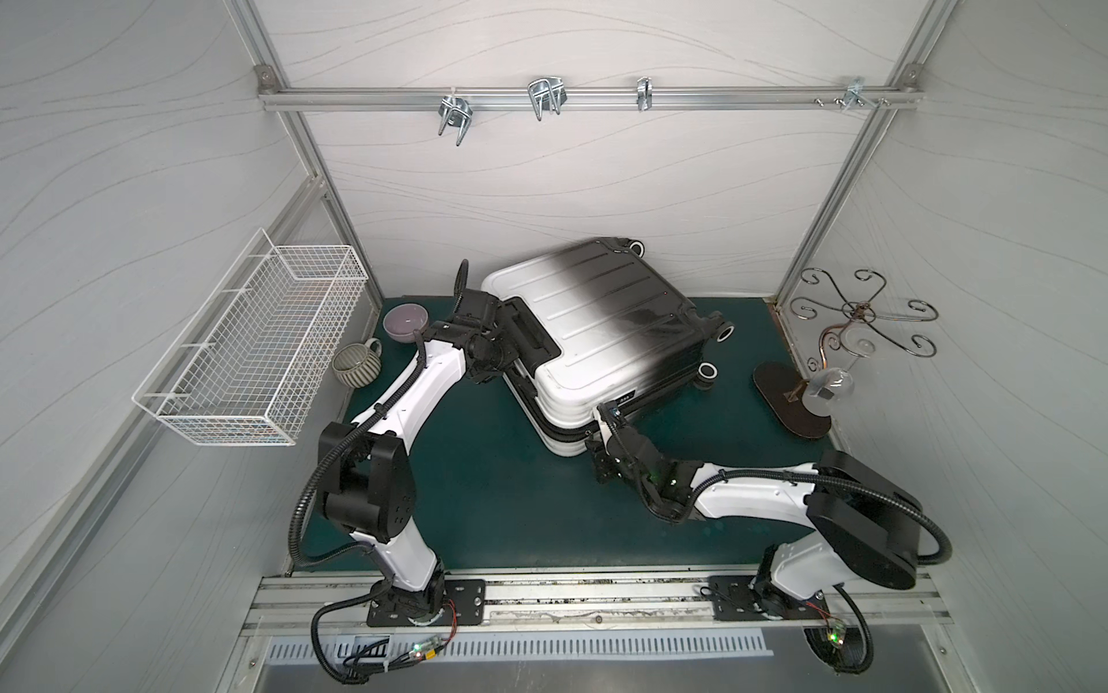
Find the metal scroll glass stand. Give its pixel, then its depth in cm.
(776, 385), 106.7 cm
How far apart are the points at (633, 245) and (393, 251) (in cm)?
64.2
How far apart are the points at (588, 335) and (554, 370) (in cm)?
11.2
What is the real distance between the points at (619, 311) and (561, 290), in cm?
13.8
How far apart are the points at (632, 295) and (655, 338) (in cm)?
13.3
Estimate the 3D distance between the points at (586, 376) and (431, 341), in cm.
29.6
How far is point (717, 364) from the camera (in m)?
1.046
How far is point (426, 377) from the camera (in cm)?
55.5
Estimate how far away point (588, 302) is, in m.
0.914
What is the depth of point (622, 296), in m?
0.927
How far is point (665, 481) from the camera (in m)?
0.675
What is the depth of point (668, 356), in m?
0.833
